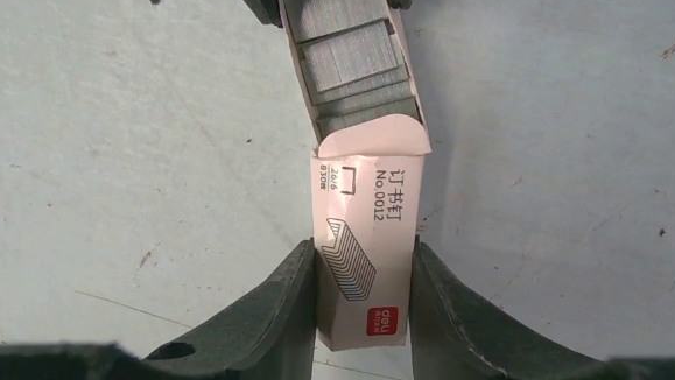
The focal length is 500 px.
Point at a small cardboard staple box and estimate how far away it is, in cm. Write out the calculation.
Position in the image: (368, 155)
Edges: (319, 141), (424, 127)
Size in the image = √((424 − 319)² + (141 − 127)²) = 106 px
True size ≈ 2.6 cm
Depth = focal length × true size ÷ size in the image = 500 × 2.6 ÷ 106 = 12.3 cm
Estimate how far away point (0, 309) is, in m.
0.164
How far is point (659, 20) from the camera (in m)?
0.132
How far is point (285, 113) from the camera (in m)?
0.142
